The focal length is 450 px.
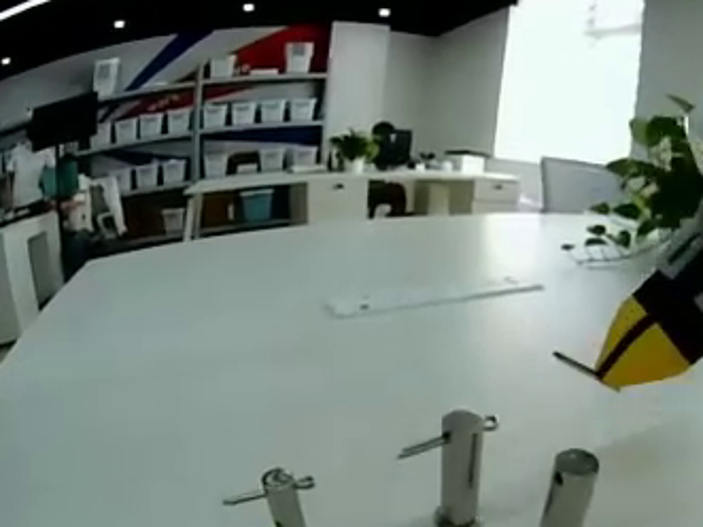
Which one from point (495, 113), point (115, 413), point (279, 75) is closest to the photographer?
point (115, 413)

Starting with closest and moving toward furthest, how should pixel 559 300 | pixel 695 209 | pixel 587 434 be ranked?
pixel 587 434
pixel 559 300
pixel 695 209

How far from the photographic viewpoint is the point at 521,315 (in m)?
0.485

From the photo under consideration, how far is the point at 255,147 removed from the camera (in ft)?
16.321

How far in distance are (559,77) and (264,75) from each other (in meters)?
3.119

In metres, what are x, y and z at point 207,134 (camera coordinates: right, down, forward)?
(-1.700, -1.482, 4.815)

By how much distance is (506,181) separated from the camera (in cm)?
335.0

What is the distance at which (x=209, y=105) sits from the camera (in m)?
4.719

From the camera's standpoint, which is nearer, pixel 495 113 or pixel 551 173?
pixel 551 173

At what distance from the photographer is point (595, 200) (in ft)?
5.481

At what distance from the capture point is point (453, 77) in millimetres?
5238

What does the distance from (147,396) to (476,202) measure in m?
3.228

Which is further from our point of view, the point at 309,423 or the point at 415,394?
the point at 415,394

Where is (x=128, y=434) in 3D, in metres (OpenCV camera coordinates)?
(-0.179, 0.114, 0.297)

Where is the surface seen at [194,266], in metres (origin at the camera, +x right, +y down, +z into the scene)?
(-0.286, -0.006, 0.780)

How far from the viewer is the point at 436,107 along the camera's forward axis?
563.1 centimetres

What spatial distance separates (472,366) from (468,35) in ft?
18.176

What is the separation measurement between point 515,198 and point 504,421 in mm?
3376

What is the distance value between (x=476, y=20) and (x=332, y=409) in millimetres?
5544

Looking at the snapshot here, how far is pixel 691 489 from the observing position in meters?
0.188

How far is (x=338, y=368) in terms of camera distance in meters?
0.382

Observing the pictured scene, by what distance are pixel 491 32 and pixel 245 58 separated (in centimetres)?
285.4
